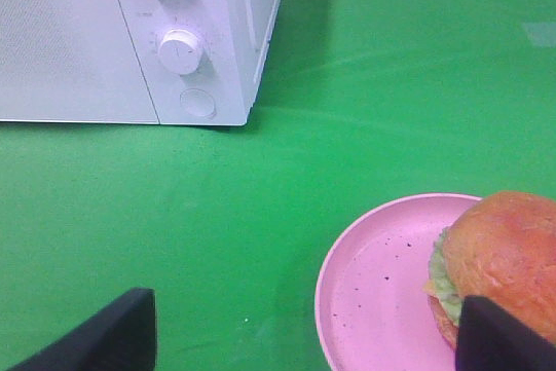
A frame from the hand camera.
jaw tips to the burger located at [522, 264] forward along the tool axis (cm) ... 16.9
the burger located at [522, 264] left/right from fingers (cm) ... 12.9 right
